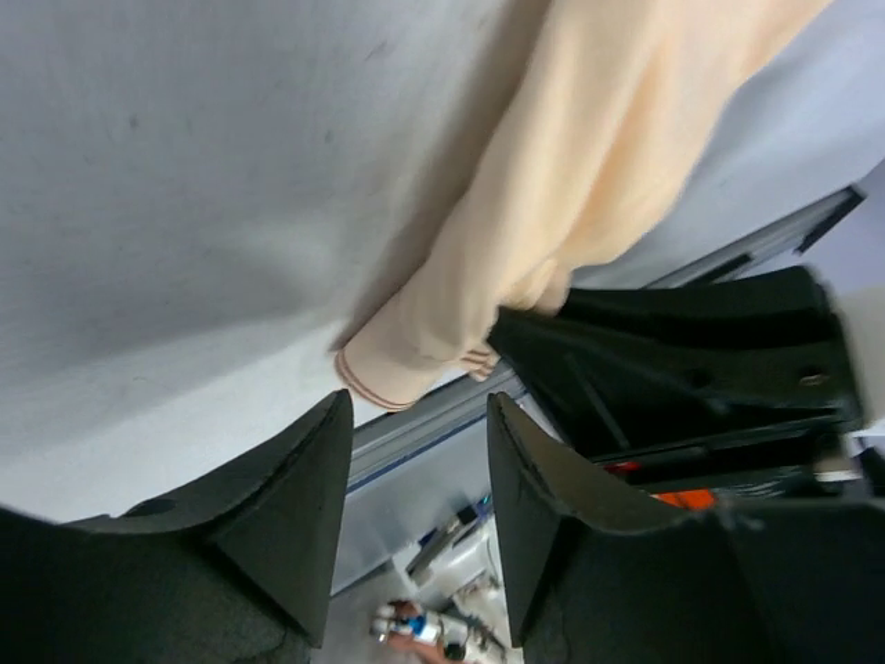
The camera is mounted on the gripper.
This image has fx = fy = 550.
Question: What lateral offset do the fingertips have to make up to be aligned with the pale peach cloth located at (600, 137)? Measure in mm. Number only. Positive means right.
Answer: 43

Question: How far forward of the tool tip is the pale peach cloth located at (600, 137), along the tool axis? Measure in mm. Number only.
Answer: 40

